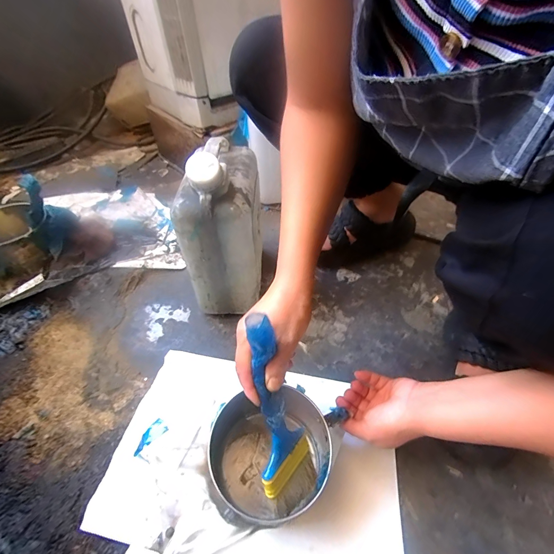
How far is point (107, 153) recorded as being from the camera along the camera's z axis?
0.93 meters

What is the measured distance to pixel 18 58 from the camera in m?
0.87

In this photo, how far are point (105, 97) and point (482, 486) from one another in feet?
4.24

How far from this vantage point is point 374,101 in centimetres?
18.7

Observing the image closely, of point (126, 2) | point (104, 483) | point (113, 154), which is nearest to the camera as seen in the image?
point (104, 483)

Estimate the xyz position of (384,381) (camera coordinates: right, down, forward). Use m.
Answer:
(0.141, 0.137, 0.393)

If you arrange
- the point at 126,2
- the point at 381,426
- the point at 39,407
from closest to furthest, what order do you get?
1. the point at 381,426
2. the point at 39,407
3. the point at 126,2

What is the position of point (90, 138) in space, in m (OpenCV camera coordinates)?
(-0.582, -0.433, 0.938)

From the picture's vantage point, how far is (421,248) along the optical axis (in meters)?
0.70

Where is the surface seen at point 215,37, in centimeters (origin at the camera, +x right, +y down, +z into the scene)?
(-13.3, -51.7, 64.9)

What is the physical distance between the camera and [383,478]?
391 millimetres

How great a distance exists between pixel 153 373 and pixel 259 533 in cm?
26.9

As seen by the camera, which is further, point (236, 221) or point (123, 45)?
point (123, 45)

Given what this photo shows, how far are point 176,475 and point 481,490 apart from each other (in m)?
0.39

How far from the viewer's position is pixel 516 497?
0.38 metres

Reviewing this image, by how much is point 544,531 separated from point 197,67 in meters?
0.96

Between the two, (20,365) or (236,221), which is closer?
(236,221)

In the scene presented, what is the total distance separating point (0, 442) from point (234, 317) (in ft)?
1.18

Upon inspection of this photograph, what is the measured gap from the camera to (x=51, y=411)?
0.43m

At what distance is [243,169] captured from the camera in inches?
18.08

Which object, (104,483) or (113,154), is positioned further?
(113,154)

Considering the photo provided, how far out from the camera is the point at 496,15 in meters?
0.14

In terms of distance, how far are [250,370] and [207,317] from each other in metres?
0.28
